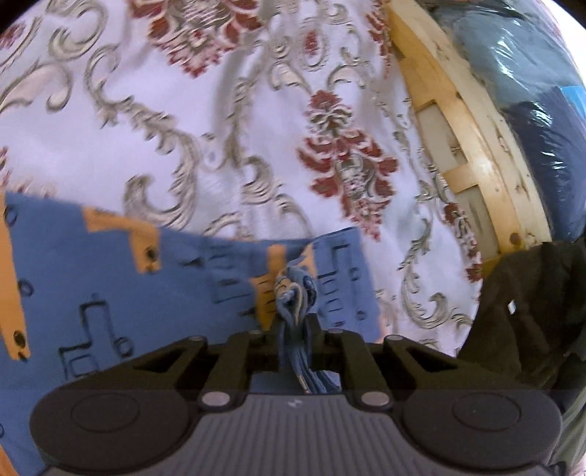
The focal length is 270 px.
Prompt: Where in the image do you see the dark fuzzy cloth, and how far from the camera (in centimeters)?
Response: (520, 315), 34.7 centimetres

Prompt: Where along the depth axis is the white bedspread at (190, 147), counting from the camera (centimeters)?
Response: 18.4

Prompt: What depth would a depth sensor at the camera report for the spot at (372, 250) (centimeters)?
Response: 30.6

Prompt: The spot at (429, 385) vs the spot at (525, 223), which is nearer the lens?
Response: spot at (429, 385)

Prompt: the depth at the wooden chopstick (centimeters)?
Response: Can't see any wooden chopstick.

